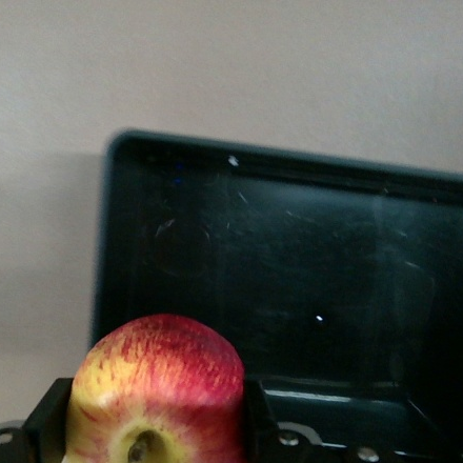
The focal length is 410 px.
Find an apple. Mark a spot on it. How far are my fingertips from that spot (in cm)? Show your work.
Where the fingertips would meet: at (157, 411), depth ≈ 16.4 cm
Apple: at (158, 411), depth ≈ 12.7 cm
Forward = object depth - fingertip depth = 12.7 - 16.4 = -3.7 cm
Right of the fingertips ≈ 0.3 cm
Down from the fingertips ≈ -1.4 cm
Distance = sqrt(forward^2 + right^2 + down^2) = sqrt((-3.7)^2 + 0.3^2 + (-1.4)^2) = 4.0 cm
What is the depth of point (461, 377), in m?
0.330
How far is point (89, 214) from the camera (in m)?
0.308
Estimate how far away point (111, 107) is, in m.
0.291
